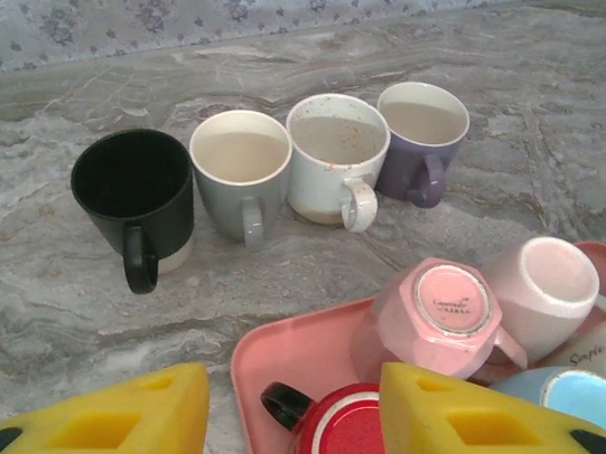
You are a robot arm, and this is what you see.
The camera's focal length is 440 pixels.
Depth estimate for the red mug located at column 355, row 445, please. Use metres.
0.243 metres
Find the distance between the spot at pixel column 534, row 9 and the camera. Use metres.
0.702 metres
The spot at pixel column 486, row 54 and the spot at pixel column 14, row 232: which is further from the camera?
the spot at pixel column 486, row 54
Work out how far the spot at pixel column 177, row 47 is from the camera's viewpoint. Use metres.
0.578 metres
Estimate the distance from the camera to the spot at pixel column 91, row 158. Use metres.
0.329 metres
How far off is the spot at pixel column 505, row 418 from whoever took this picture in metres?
0.069 metres
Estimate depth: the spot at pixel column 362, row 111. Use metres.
0.398 metres
